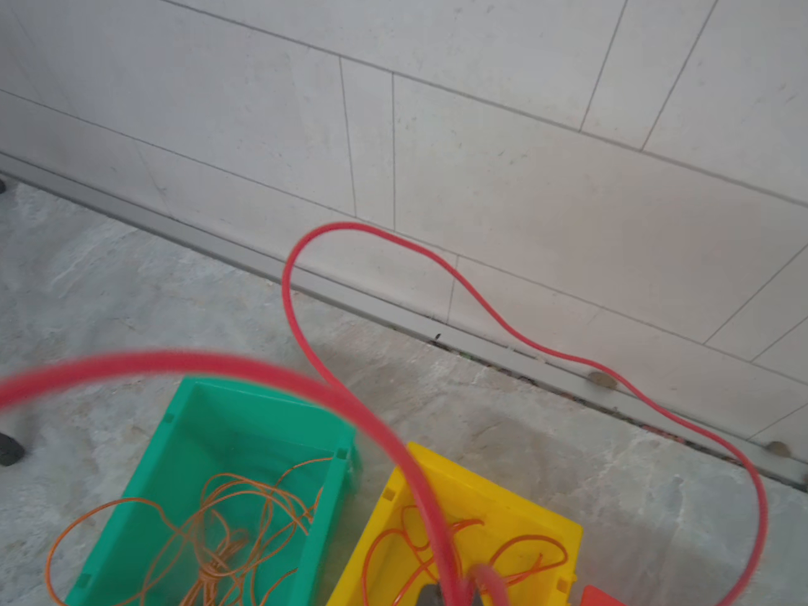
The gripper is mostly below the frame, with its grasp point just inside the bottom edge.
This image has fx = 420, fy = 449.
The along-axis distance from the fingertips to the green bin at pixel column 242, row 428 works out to 21 cm.
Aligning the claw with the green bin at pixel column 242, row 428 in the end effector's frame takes 16 cm left and 10 cm down.
